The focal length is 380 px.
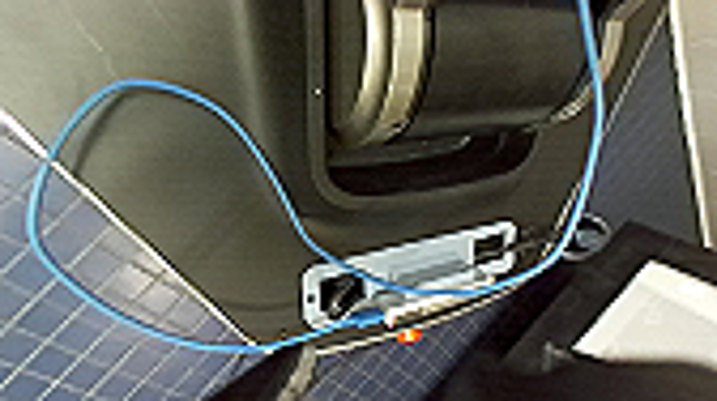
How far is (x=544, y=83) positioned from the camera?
23.2cm

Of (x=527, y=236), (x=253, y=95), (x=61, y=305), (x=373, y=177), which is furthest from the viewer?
(x=61, y=305)

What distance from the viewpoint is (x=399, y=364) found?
918mm

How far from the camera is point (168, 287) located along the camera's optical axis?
59.0 centimetres

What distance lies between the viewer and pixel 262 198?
260 mm

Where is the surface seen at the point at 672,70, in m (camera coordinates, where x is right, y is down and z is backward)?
(0.861, -0.381, -1.024)

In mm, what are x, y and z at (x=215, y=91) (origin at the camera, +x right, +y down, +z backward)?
(-85, -74, -235)

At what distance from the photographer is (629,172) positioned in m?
1.098

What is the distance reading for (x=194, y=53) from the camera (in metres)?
0.227

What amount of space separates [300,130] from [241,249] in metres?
0.092

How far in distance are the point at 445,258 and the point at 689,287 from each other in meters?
0.674

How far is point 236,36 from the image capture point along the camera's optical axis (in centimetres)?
23.2

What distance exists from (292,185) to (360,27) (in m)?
0.114

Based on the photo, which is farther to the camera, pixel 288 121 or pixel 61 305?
pixel 61 305

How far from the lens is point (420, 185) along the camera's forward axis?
0.981ft

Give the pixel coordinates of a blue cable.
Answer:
[160, 87]

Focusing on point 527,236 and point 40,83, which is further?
point 527,236

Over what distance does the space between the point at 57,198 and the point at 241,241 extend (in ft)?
1.240
